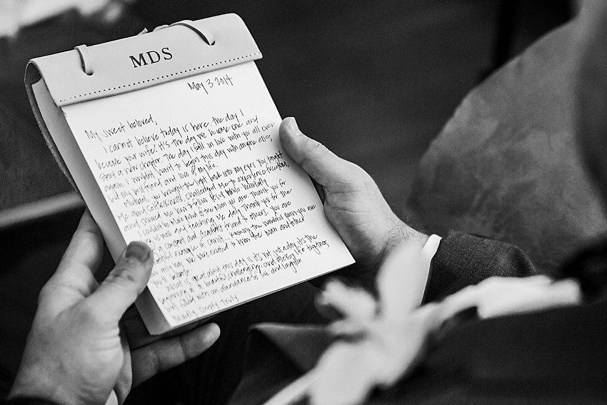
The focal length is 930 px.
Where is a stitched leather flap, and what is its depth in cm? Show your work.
Location: (143, 59)
Opposite edges: (28, 83), (251, 38)
Apparent size = √((251 - 28)² + (83 - 38)²) = 227 px
Actual size ≈ 14.0 cm
Distance from the camera = focal length · actual size / apparent size = 930 · 14.0 / 227 = 57.4 cm
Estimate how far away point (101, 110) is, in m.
0.554
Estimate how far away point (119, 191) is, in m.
0.545
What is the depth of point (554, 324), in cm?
40.2
